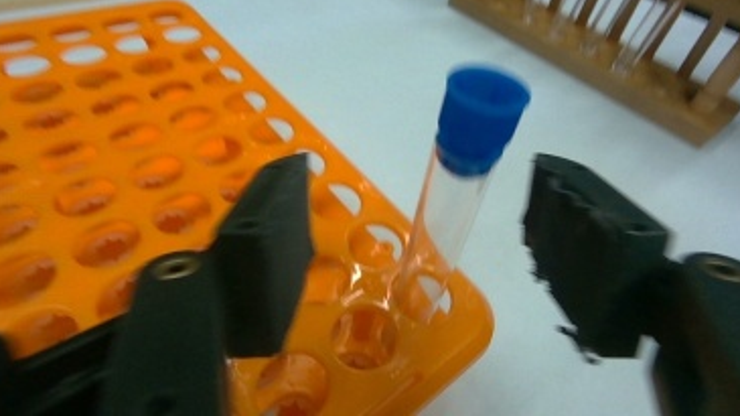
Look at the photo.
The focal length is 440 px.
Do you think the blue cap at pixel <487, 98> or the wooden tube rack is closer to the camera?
The blue cap is closer to the camera.
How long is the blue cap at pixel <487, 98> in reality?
Estimated 0.9 in.
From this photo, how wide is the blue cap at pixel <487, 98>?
About 0.6 in, judging by the image.
